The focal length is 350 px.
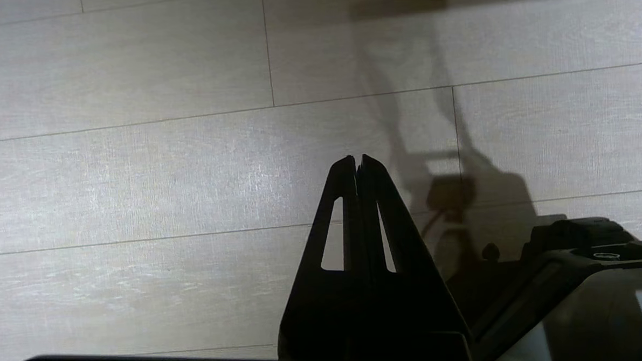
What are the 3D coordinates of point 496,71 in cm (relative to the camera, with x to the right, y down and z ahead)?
(27.6, -17.2, 54.8)

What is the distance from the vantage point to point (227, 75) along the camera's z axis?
0.58 meters

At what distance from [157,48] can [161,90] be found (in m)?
0.07

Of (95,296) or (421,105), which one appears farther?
(95,296)

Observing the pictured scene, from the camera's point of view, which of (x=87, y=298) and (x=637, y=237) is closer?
(x=637, y=237)

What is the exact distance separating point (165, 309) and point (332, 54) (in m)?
0.52

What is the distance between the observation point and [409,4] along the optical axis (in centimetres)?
55.5

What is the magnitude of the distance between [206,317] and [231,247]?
0.13 m

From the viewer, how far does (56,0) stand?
1.977 feet

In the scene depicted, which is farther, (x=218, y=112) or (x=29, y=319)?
(x=29, y=319)

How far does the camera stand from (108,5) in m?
0.59

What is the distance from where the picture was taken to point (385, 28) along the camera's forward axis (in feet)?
1.84

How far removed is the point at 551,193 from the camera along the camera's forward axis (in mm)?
548

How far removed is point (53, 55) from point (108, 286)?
410mm

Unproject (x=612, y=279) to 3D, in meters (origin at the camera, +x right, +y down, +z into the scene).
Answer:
(0.264, 0.089, 0.312)

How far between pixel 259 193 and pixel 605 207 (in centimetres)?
55.1

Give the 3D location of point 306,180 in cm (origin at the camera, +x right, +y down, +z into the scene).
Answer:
(-2.2, 0.0, 57.9)

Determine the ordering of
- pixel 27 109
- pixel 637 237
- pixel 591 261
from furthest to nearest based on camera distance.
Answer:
pixel 27 109
pixel 637 237
pixel 591 261

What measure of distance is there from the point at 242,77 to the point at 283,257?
305 millimetres

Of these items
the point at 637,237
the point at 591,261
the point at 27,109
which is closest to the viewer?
the point at 591,261

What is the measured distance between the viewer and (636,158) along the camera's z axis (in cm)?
53.5

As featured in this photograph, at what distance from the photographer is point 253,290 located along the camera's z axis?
0.59 metres

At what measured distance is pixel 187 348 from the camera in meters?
0.61
